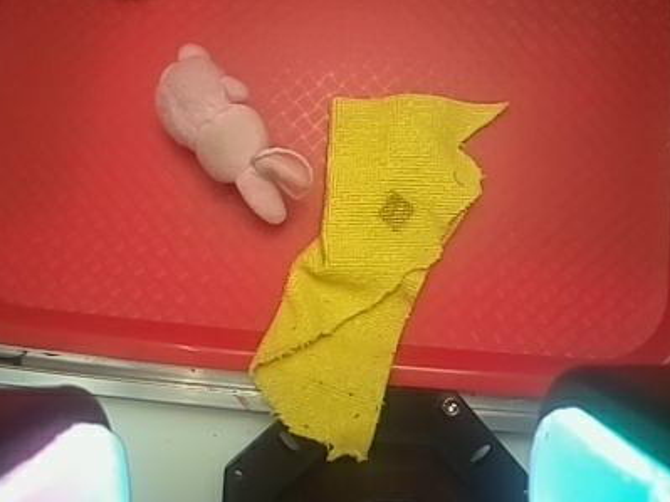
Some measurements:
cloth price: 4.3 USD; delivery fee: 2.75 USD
Input: Measure how far the pink bunny located at (220,126) and the yellow cloth located at (378,242) are from each other. Give it in cm. Return JSON.
Output: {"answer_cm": 10.1}
Input: So how far away from us is the yellow cloth located at (378,242) in this picture (cm)? Return JSON.
Output: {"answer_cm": 29.3}
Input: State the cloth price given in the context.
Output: The cloth price is 4.3 USD.
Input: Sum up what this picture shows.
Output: It shows a yellow cloth and a small pale pink plush toy on a red tray, seen from above a gripper.
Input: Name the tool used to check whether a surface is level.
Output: A spirit level is used to check whether a surface is level.
Input: Estimate the camera's range to the point at (387,133). Give it in cm. Return JSON.
Output: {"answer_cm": 29.5}
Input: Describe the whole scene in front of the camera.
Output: A small pale pink plush toy and a crumpled yellow cloth with frayed edges lie on a red textured tray. The cloth has a dark patch on it and hangs over the tray's near edge. Dark gripper parts and two brightly glowing shapes show along the bottom of the view.
Input: What's the depth to the pink bunny located at (220,126) (cm)? Return JSON.
Output: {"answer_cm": 27.0}
